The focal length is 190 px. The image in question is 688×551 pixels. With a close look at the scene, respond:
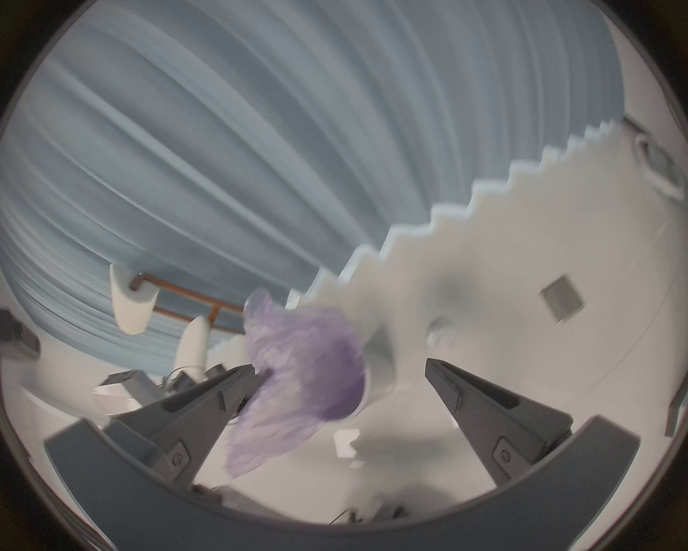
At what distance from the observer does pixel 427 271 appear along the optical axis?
2.046 feet

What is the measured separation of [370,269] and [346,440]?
66.5 cm

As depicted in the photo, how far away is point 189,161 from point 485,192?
95.3 cm

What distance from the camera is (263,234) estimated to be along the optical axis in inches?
25.73

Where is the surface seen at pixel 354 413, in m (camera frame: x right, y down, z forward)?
(0.027, 0.300, 0.352)

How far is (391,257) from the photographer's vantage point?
0.727 metres

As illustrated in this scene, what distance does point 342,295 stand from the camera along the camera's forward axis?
798mm

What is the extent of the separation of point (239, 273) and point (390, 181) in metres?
0.686

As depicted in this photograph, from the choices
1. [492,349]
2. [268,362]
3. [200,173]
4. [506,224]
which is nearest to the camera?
[268,362]

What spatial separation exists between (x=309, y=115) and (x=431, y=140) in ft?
1.069

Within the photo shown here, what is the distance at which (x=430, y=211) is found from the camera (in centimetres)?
62.2

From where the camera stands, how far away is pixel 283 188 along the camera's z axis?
50.8 centimetres

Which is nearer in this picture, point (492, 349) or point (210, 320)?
point (492, 349)

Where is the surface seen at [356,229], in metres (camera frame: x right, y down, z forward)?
(0.049, -0.163, 0.637)

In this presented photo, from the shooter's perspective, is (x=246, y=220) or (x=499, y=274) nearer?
(x=499, y=274)

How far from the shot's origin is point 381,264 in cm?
74.6

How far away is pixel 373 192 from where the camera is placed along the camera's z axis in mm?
570

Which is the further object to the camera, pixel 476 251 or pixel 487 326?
pixel 476 251

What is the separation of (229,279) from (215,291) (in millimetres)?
103

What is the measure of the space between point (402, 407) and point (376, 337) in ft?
0.813

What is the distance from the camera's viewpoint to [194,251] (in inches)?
22.95

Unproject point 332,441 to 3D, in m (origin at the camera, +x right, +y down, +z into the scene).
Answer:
(-0.038, 0.611, 0.549)

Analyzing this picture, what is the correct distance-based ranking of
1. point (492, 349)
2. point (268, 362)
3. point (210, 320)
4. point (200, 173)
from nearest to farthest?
1. point (268, 362)
2. point (200, 173)
3. point (492, 349)
4. point (210, 320)
